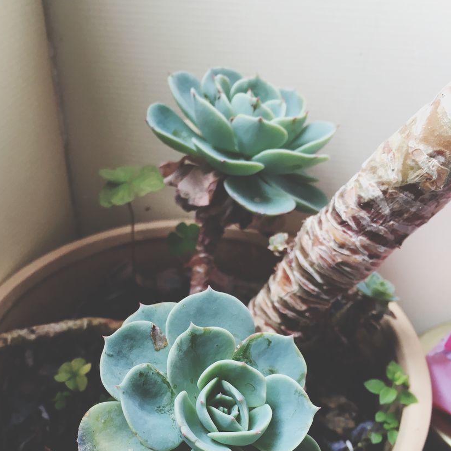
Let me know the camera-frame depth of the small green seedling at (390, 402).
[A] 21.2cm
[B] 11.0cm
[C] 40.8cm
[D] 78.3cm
C

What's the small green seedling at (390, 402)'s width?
2.8cm

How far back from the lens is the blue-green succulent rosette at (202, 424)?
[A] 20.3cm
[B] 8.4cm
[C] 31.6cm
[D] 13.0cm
C

